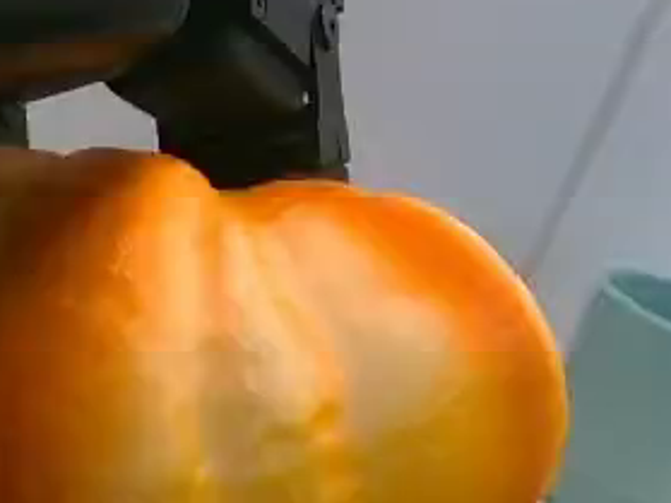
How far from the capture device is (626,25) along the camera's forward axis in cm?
50.0

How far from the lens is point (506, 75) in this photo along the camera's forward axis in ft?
1.641

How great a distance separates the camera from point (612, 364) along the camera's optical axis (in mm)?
437

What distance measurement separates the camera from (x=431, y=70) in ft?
1.608

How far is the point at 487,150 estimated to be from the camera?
0.520 meters

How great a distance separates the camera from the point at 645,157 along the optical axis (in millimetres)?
540

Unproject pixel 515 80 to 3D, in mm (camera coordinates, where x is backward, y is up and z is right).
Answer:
(-503, 87, 90)

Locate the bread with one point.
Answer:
(169, 374)

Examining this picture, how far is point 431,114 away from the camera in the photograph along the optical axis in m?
0.502

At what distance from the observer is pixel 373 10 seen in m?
0.468

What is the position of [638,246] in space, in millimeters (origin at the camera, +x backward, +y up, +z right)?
(-569, 2, 170)
